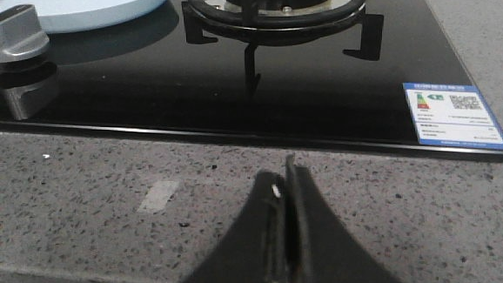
Q: If the gripper were to line up with the blue-and-white label near x=452, y=115, would it shift left or right?
A: right
Q: Estimate depth: the blue-and-white label near x=452, y=115. A rough figure will do. Write numbers in words.
A: twenty-five centimetres
